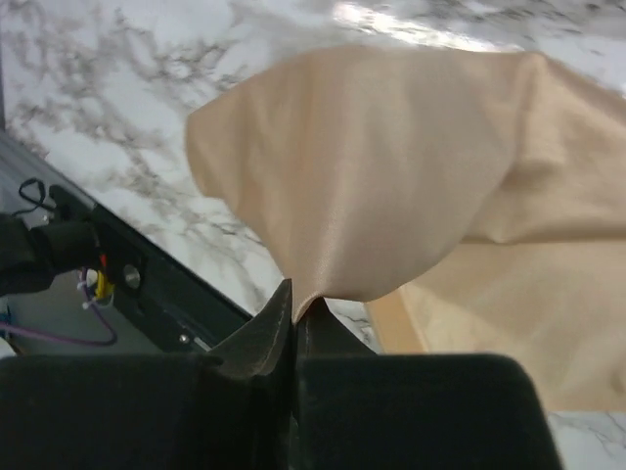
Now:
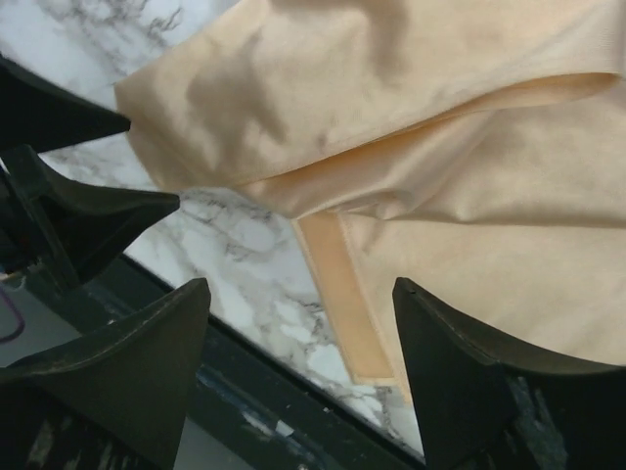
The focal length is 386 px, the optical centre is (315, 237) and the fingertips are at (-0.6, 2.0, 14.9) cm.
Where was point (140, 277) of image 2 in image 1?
[208, 296]
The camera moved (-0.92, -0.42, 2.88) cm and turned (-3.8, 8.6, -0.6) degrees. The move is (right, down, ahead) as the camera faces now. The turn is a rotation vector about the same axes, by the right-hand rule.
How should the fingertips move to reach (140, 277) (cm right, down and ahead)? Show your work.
Same point in image 1: (208, 296)
Lens distortion: small
With the camera's turn undone = (208, 296) rotated by (3.8, -8.6, 0.6) degrees = (143, 271)
Disparity in y = 271 - 277 = -6 px, too small to triangulate
Depth by eye ≈ 36.4 cm
Right of the camera ≈ -16.7 cm
Down from the camera ≈ 3.9 cm
Offset = (right, down, depth) - fingertips = (-16.7, 3.9, 36.4) - (-0.6, 2.0, 14.9) = (-16.1, 1.9, 21.5) cm
Is that point where the fingertips would close? no
